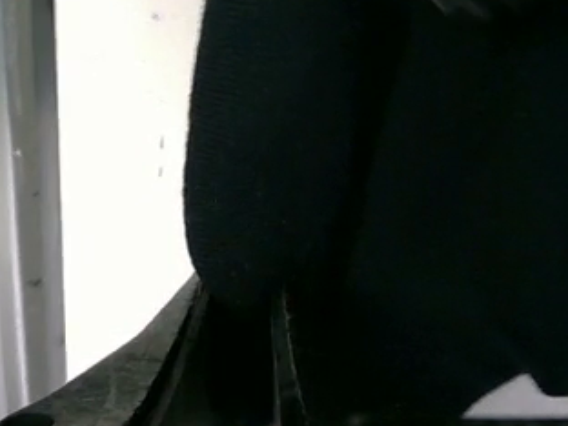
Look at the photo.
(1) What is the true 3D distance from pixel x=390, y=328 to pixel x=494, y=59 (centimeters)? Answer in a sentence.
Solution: The 3D distance between pixel x=390, y=328 and pixel x=494, y=59 comes to 5.5 centimetres.
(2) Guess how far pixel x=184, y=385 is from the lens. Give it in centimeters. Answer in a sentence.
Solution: The estimated depth of pixel x=184, y=385 from the camera is 9.6 centimetres.
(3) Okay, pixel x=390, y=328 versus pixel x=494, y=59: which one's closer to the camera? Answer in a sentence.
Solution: Measured from the camera, the closer of pixel x=390, y=328 and pixel x=494, y=59 is pixel x=494, y=59.
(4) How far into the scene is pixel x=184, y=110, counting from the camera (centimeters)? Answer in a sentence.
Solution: Seen from the camera, pixel x=184, y=110 lies at a depth of 16.3 centimetres.
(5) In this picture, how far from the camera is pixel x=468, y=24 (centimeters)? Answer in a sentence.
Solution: From the look of it, pixel x=468, y=24 is 11.8 centimetres from the camera.
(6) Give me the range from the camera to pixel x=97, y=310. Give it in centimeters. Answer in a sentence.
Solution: Looking through the camera, pixel x=97, y=310 is about 20.1 centimetres away.
